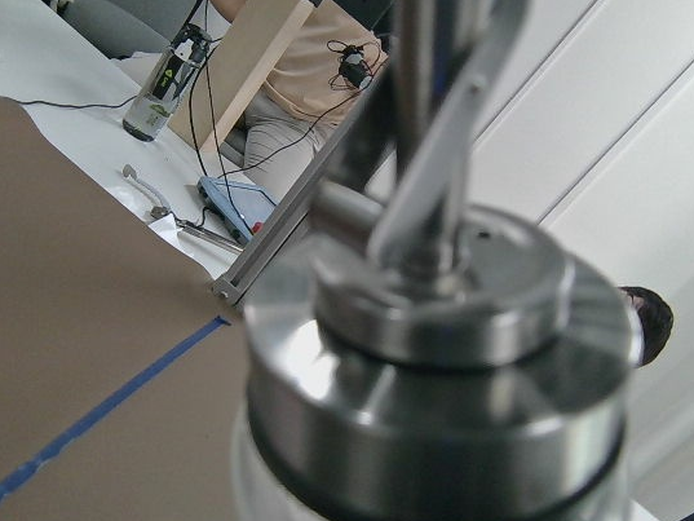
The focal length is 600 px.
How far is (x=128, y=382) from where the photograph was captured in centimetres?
49.3

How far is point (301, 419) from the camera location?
14.5 cm

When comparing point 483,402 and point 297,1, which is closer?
point 483,402

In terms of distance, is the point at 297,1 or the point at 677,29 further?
the point at 677,29

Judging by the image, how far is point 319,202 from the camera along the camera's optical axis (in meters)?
0.157

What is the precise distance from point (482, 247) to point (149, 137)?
1140 mm

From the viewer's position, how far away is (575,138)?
2380 mm

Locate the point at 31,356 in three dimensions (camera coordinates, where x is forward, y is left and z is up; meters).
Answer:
(0.451, 0.238, -0.072)

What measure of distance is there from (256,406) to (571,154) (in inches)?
97.17

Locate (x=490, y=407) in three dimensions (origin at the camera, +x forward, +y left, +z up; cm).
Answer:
(13.8, -3.3, -3.4)

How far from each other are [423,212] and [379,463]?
0.060m

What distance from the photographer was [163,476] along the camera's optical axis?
443 millimetres

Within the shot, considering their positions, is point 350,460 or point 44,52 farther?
point 44,52

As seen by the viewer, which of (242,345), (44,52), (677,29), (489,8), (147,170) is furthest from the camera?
(677,29)

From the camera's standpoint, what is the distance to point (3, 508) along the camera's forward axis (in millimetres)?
349

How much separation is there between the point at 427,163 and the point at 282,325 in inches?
2.28

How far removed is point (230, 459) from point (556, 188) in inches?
87.21

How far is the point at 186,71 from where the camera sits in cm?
113.3

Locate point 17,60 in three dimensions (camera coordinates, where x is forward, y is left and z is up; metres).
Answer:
(1.083, 0.596, 0.362)

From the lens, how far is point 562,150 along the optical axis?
2.401 meters

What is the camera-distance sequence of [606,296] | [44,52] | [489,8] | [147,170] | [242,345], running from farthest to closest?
[44,52], [147,170], [242,345], [606,296], [489,8]

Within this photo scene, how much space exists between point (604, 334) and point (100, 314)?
47.4cm

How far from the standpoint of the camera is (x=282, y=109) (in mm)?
1682
